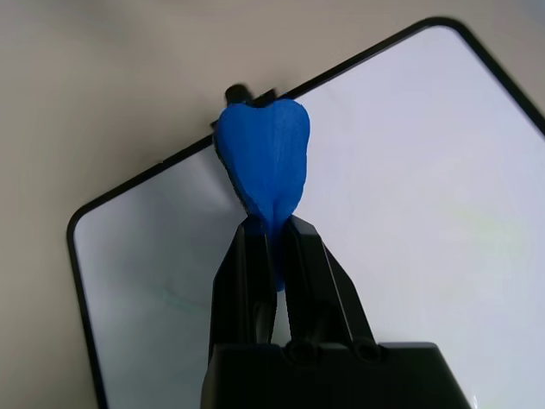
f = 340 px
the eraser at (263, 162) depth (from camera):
5.1 inches
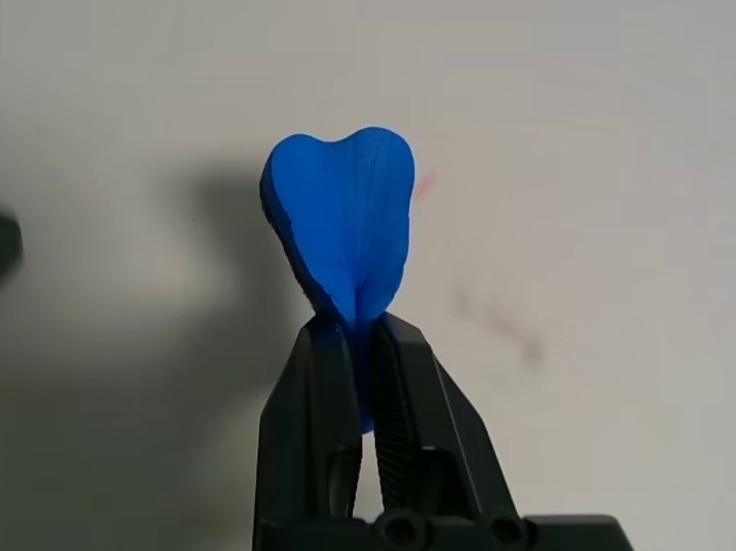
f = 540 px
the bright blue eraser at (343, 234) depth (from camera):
5.0 inches
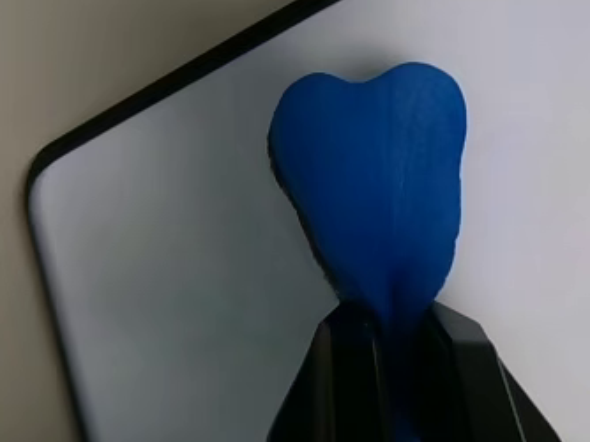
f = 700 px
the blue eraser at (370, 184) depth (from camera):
5.3 inches
